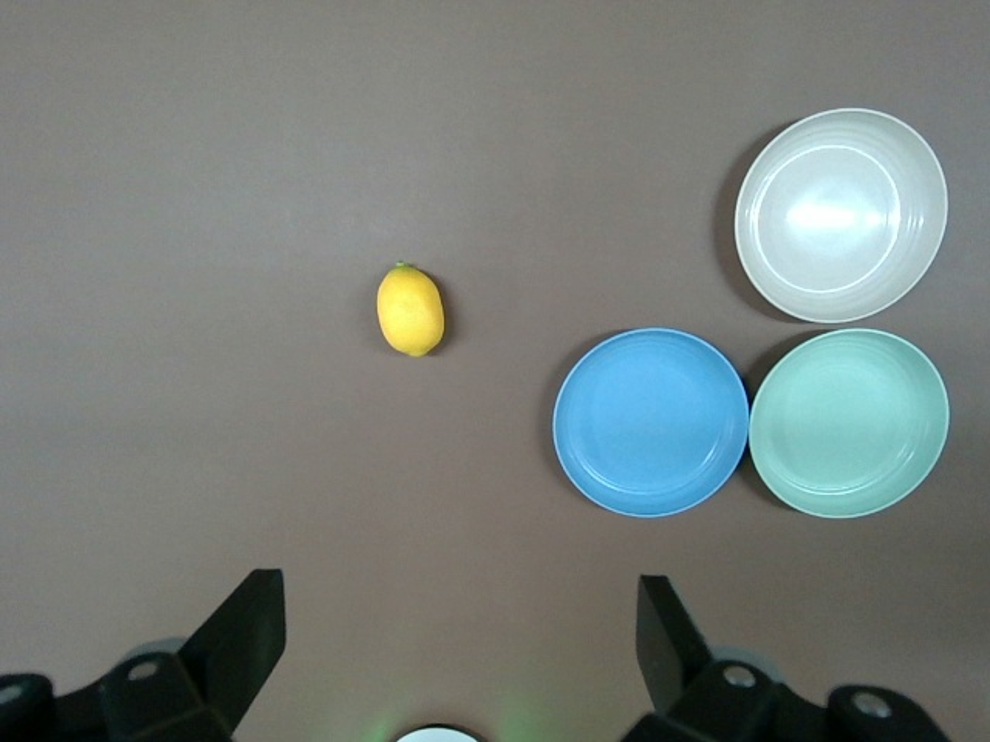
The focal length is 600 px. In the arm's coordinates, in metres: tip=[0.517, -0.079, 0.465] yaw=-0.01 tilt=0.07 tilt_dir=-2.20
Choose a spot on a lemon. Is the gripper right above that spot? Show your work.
Lemon: pixel (410, 308)
Going straight down, the gripper lands at: (509, 370)
Offset right in the picture: about -0.090 m
Offset up in the picture: about 0.068 m
Picture right, in the arm's axes = (cos(yaw), sin(yaw)) = (cos(-0.01), sin(-0.01)) = (1.000, -0.010)
Picture up, in the arm's axes = (-sin(yaw), cos(yaw)) = (0.010, 1.000)
Move = offset right * picture right + offset up * picture up = -0.090 * (1.000, -0.010) + 0.068 * (0.010, 1.000) = (-0.089, 0.069) m
Goal = tip + move = (0.517, -0.079) + (-0.089, 0.069) = (0.428, -0.010) m
Length of the move = sqrt((-0.089)^2 + 0.069^2) = 0.113 m
Lined up (within 0.02 m)? 0.113 >= 0.02, so no
